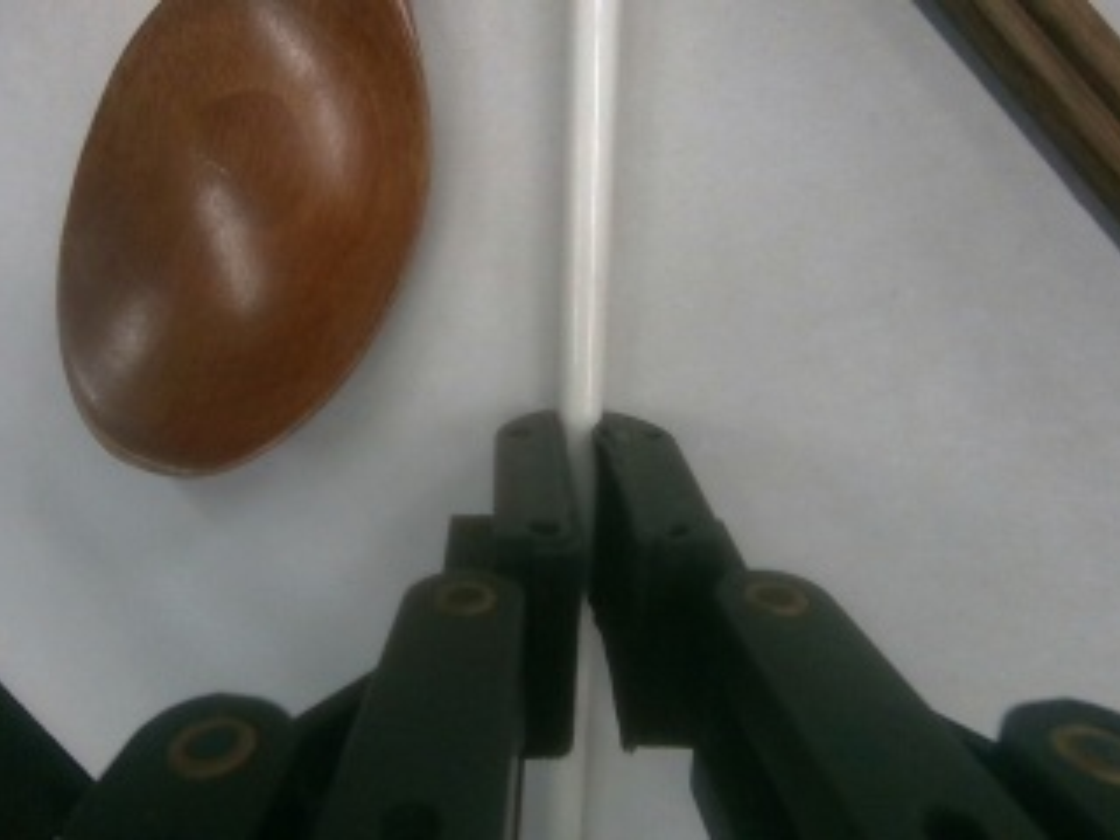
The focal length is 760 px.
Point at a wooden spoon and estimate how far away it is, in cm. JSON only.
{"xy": [243, 225], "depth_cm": 8.8}
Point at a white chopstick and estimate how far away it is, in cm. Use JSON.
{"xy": [586, 211], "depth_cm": 10.2}
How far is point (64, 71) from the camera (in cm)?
10.3
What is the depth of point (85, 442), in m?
0.112
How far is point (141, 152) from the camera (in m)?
0.089
